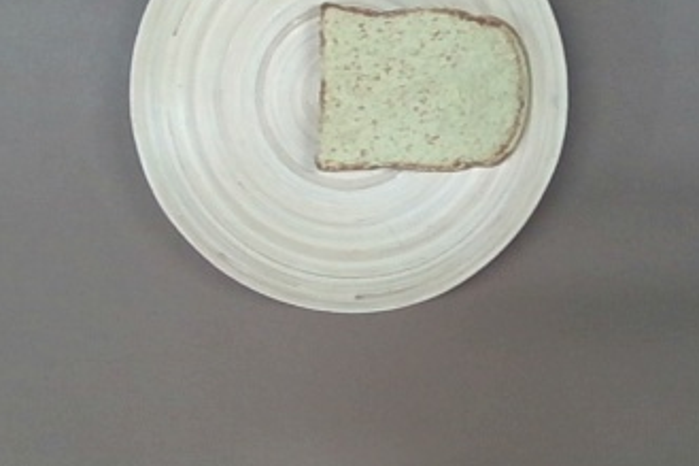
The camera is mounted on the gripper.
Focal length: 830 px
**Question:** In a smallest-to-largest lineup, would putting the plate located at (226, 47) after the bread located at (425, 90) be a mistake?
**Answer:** no

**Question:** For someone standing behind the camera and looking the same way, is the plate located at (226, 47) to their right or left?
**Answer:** left

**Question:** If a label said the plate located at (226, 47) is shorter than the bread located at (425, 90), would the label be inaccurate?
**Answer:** yes

